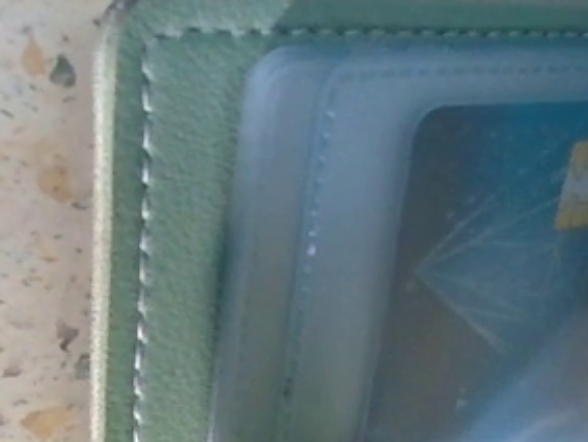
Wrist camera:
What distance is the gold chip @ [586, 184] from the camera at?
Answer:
9.4cm
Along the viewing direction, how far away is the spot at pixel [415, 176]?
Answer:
8.0cm
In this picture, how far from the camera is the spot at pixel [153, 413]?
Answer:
8.0cm
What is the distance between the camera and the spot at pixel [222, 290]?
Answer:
7.7cm
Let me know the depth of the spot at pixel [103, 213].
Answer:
7.1cm
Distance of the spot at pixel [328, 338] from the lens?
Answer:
8.3cm
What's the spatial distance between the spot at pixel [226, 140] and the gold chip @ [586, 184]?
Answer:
4.7cm
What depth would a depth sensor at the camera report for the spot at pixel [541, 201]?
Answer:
9.1cm
